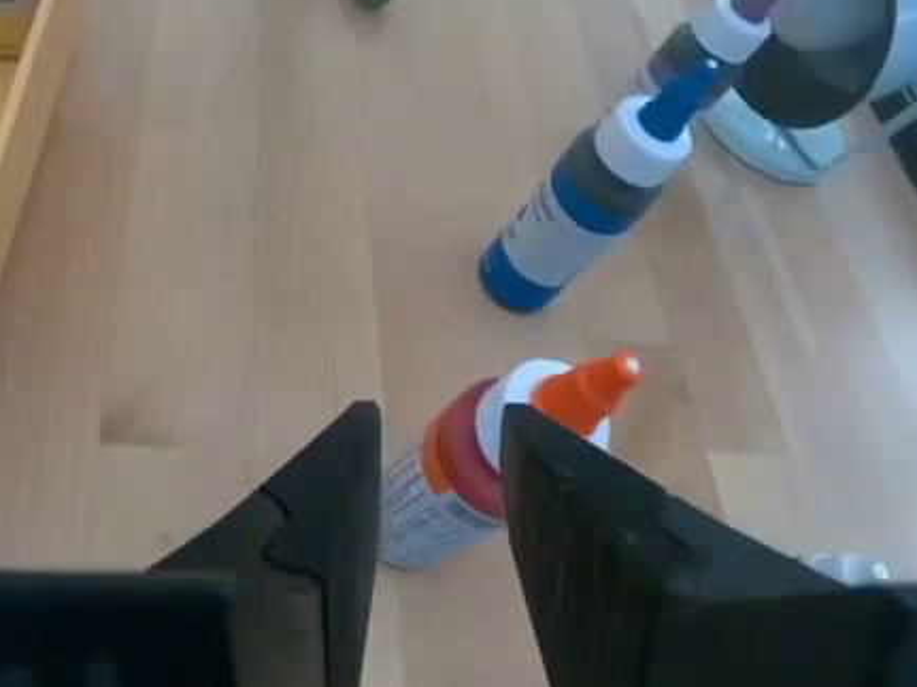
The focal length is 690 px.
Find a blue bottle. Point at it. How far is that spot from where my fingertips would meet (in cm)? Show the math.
Where the fingertips would meet: pixel (442, 450), depth ≈ 10.9 cm
Blue bottle: pixel (596, 194), depth ≈ 22.5 cm
Forward = object depth − fingertip depth = 22.5 − 10.9 = 11.6 cm
Right of the fingertips ≈ 6.1 cm
Down from the fingertips ≈ -6.3 cm
Straight-line distance = √(forward² + right² + down²) = √(11.6² + 6.1² + (-6.3)²) = 14.5 cm
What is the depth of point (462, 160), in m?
0.32
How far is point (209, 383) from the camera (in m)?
0.22
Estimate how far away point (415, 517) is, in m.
0.19
